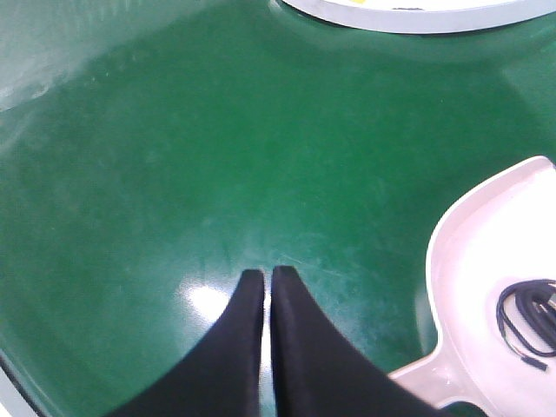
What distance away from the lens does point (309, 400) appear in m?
0.061

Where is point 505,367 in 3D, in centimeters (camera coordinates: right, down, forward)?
(17.5, 13.0, 31.6)

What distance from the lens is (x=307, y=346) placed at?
0.256 ft

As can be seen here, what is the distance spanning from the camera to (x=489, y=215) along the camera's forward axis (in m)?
0.361

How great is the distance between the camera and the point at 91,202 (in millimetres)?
477

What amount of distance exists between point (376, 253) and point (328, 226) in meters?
0.049

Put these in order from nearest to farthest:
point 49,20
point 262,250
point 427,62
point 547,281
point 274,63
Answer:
point 547,281 → point 262,250 → point 427,62 → point 274,63 → point 49,20

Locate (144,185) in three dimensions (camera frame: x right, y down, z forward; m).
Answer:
(-0.132, -0.006, 0.469)

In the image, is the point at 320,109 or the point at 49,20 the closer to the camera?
the point at 320,109

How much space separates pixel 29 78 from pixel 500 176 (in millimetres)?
586

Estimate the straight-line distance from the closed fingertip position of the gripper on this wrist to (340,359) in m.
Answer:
0.048

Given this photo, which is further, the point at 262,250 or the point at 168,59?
the point at 168,59

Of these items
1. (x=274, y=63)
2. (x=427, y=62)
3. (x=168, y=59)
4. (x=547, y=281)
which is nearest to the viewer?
(x=547, y=281)

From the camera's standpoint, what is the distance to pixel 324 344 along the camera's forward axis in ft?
0.259

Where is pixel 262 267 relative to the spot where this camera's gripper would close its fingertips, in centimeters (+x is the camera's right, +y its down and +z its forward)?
(-0.3, 4.0, 27.6)

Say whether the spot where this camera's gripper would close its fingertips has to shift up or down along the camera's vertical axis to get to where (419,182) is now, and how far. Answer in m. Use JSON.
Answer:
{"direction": "up", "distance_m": 0.038}

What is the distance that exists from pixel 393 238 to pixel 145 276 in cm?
23.8

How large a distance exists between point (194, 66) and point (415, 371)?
407mm

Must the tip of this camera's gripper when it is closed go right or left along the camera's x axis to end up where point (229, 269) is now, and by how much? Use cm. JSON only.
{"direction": "left", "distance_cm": 3.4}

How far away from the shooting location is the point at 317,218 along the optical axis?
15.83 inches

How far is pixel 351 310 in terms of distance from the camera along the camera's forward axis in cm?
35.9

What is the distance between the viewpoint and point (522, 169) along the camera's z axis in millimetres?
349

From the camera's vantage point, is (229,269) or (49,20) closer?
(229,269)

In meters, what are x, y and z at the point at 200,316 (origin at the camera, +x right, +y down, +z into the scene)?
(-0.060, 0.115, 0.393)

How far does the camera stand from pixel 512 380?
12.26 inches

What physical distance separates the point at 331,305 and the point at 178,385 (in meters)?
0.314

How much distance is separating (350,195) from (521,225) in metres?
0.141
